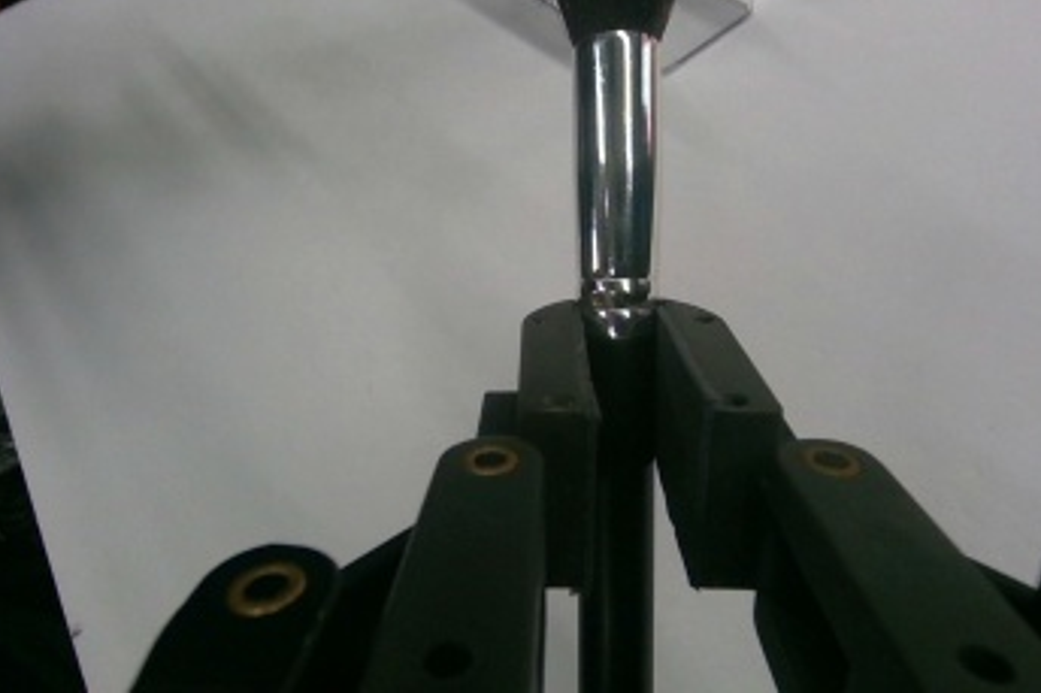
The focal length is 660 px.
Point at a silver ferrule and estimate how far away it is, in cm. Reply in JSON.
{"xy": [615, 71], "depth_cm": 8.5}
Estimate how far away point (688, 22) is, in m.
0.284
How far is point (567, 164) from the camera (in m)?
0.267
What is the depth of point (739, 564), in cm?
7.5
